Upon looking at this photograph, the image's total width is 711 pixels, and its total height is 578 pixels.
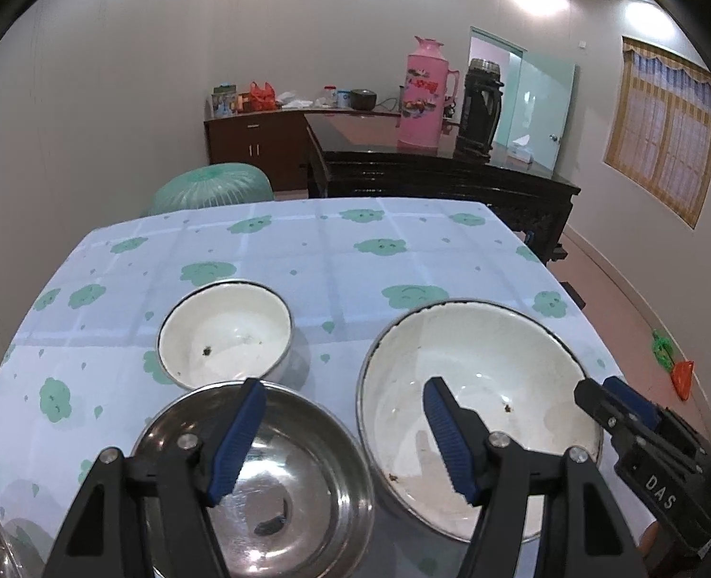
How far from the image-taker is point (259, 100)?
80.48 inches

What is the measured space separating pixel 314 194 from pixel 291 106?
128.2cm

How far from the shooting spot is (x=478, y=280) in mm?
323

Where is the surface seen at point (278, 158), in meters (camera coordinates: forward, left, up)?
(2.272, 0.653, 1.137)

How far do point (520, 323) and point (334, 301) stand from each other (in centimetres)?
17.1

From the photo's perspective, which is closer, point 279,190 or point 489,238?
point 489,238

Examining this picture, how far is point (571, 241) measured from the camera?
238.7 centimetres

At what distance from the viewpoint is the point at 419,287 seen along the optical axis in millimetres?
306

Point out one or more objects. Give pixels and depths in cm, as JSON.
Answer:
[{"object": "small white enamel bowl", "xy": [224, 335], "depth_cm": 23.9}, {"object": "green stool", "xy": [214, 187], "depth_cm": 94.7}, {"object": "steel bowl", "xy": [276, 502], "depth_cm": 11.9}, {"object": "green-flowered tablecloth", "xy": [352, 249], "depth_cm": 35.4}, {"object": "large white enamel bowl", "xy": [486, 392], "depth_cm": 20.9}]

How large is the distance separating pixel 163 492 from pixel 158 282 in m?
0.310

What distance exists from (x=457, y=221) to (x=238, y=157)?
7.615 ft

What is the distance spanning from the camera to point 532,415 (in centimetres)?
18.0

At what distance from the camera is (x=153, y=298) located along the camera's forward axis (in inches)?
10.45

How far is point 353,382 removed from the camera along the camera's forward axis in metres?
0.216

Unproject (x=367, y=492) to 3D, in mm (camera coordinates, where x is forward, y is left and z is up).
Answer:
(107, -6, -91)

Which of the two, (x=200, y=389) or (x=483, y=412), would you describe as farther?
(x=483, y=412)

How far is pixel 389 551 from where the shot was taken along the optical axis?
0.120 metres

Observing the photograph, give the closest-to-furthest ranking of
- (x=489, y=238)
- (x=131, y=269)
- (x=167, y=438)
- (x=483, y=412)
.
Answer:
(x=167, y=438) < (x=483, y=412) < (x=131, y=269) < (x=489, y=238)
